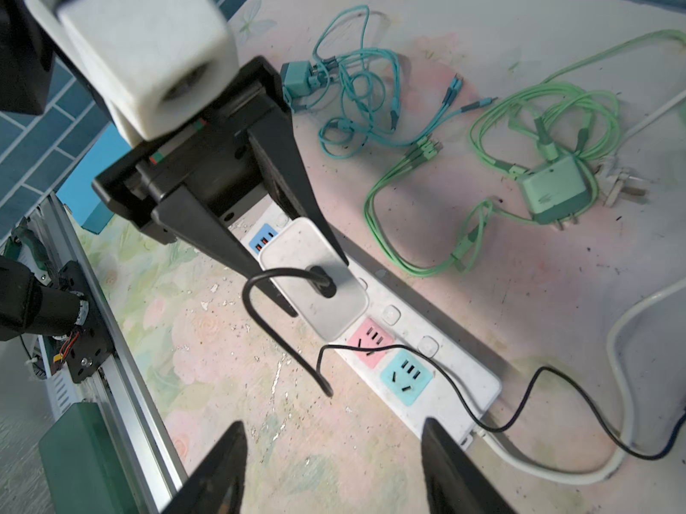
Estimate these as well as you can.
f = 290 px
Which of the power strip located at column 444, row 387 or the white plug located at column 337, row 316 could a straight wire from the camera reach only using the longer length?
the power strip
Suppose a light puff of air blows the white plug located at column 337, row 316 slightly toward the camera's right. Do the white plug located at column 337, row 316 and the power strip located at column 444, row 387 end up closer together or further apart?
closer together
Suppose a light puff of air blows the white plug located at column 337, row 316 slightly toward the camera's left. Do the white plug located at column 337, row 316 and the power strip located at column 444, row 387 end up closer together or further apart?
further apart
